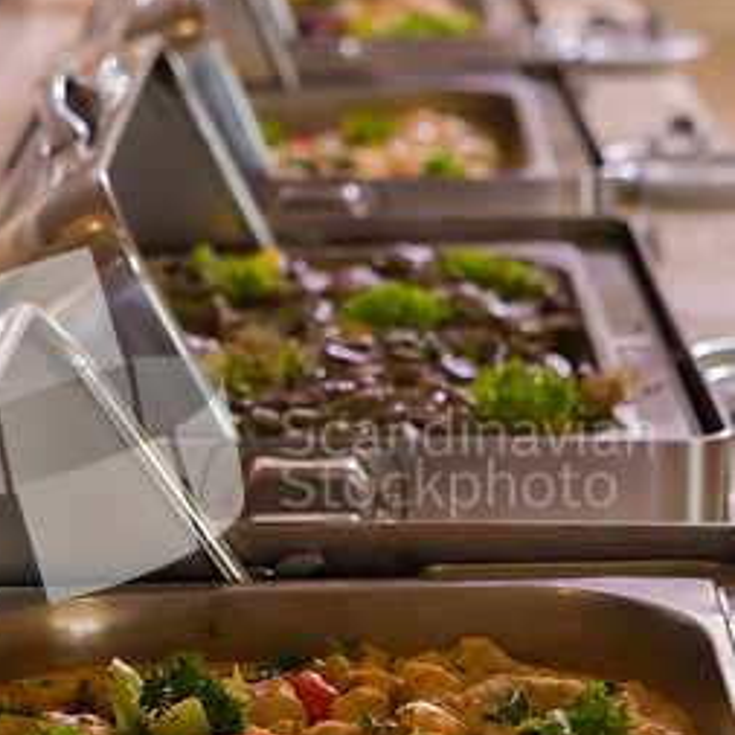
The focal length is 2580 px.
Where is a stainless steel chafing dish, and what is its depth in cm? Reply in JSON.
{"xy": [396, 457], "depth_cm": 195.5}
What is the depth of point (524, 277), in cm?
238.9
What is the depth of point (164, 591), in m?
1.791
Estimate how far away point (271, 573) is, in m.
1.826
